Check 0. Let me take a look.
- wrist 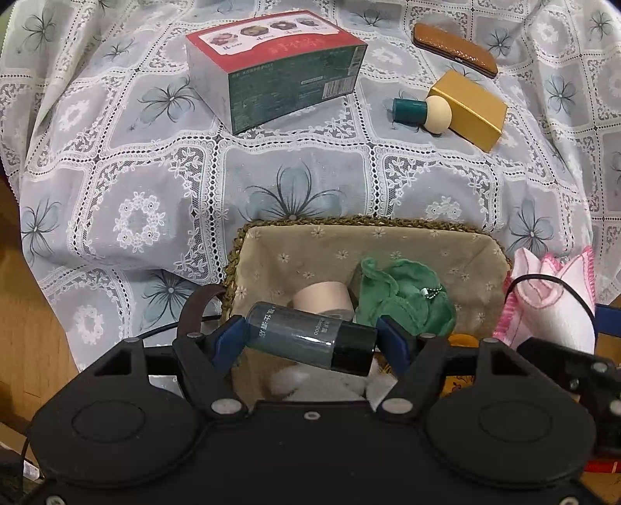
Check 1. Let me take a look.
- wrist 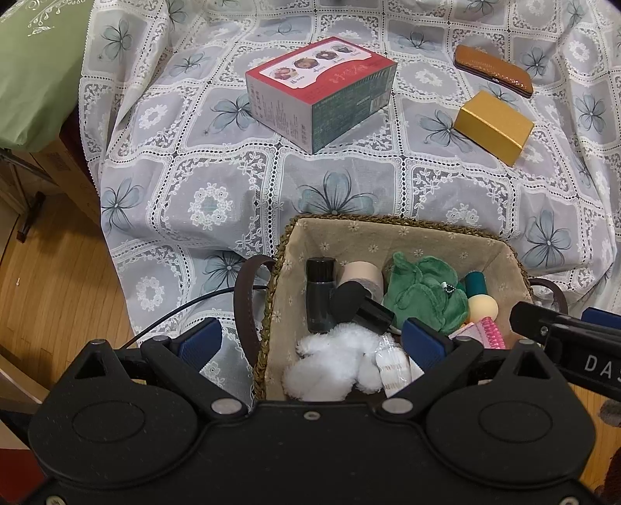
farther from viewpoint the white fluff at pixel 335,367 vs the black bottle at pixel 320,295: black bottle
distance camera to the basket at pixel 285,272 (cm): 22.3
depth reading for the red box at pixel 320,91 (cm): 22.6
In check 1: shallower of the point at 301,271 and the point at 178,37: point at 301,271
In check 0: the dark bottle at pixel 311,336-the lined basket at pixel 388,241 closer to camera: dark bottle
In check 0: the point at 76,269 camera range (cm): 20.7
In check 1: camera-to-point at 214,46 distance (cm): 37.7
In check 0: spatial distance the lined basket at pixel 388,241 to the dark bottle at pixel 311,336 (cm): 11.4
